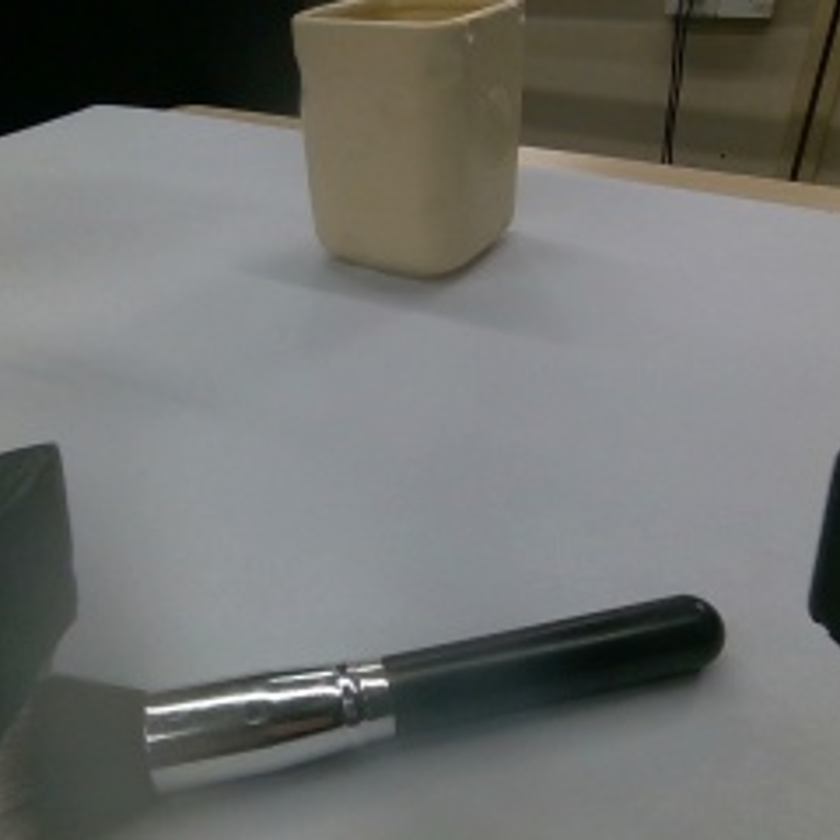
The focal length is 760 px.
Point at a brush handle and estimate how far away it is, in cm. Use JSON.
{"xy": [470, 680], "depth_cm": 16.5}
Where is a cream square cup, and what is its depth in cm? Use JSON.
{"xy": [411, 61], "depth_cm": 29.1}
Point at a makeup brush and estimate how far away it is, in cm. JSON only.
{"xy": [110, 743], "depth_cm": 17.3}
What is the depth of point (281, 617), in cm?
20.0
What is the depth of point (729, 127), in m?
1.380
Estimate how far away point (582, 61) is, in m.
1.441
